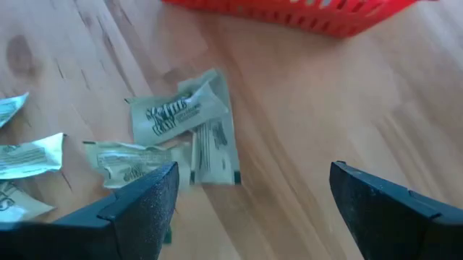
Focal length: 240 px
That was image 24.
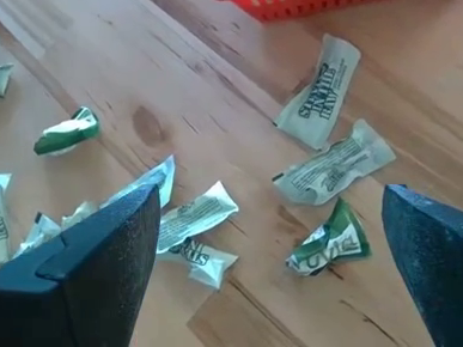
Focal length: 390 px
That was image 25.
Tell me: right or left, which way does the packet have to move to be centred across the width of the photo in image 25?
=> left
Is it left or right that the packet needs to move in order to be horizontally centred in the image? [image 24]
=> right
